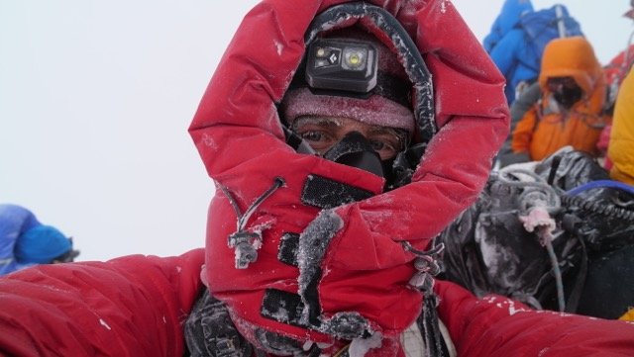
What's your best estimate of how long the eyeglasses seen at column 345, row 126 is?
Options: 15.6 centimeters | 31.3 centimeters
15.6 centimeters

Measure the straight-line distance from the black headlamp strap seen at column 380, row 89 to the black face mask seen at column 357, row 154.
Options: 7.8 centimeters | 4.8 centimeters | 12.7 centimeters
12.7 centimeters

